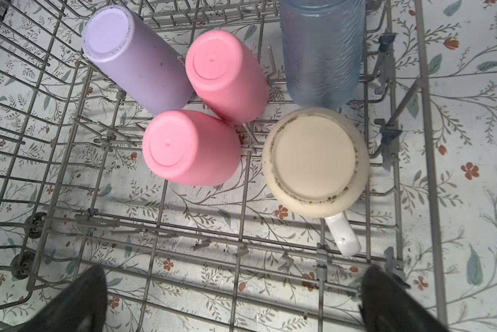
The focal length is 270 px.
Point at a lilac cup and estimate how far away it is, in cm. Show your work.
Pixel: (134, 58)
Edge pixels: (117, 83), (160, 37)
Span in pixels = √((160 - 117)² + (83 - 37)²) = 63 px
Real span ≈ 6.7 cm
Distance = focal length × real span / span in pixels = 270 × 6.7 / 63 = 28.7 cm
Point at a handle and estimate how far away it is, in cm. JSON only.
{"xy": [344, 235], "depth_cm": 22.3}
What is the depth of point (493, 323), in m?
0.250
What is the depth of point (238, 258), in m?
0.328
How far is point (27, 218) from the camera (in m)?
0.408
